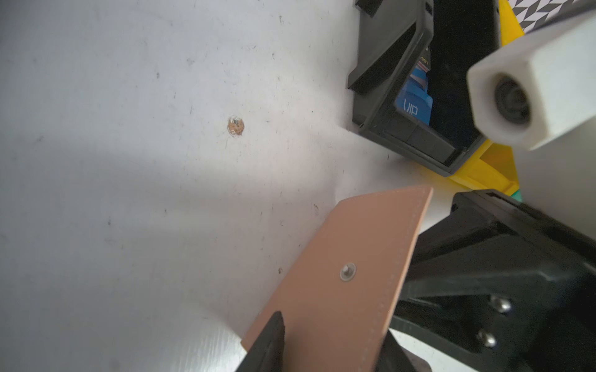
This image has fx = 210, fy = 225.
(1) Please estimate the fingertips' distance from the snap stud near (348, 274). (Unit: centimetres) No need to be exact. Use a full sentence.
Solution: The snap stud near (348, 274) lies roughly 2 cm from the fingertips.
